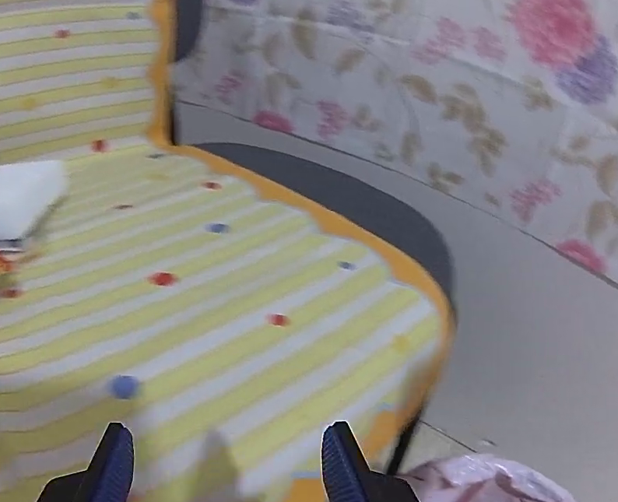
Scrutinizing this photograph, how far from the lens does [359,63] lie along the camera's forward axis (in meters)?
0.638

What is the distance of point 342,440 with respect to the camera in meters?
0.107

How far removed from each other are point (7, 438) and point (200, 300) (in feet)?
0.471

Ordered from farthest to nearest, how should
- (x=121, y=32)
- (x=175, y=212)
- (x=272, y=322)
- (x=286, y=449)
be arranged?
1. (x=121, y=32)
2. (x=175, y=212)
3. (x=272, y=322)
4. (x=286, y=449)

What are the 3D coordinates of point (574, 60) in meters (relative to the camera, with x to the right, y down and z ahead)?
(0.328, -0.237, 0.487)

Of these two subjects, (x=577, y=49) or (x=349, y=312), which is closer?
(x=349, y=312)

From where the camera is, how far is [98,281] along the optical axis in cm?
28.2

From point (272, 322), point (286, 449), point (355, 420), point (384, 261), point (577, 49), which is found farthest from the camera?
point (577, 49)

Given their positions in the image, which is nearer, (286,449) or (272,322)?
(286,449)

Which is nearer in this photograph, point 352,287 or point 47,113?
point 352,287

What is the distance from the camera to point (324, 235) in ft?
1.201

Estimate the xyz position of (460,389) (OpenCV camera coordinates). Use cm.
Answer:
(26.0, 22.1, 75.4)

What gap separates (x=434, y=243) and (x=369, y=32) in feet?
1.184

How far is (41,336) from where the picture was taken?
228mm

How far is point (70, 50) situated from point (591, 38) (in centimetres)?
57.5

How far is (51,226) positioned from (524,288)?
592 millimetres

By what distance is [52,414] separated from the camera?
18.5 cm

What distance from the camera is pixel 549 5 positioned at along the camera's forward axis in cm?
47.4

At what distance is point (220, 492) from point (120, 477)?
0.327 feet

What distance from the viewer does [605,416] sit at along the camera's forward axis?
2.020 ft

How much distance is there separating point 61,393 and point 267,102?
624mm

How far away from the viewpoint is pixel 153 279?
0.295 meters

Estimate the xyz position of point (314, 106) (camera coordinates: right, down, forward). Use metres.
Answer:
(0.014, -0.218, 0.702)
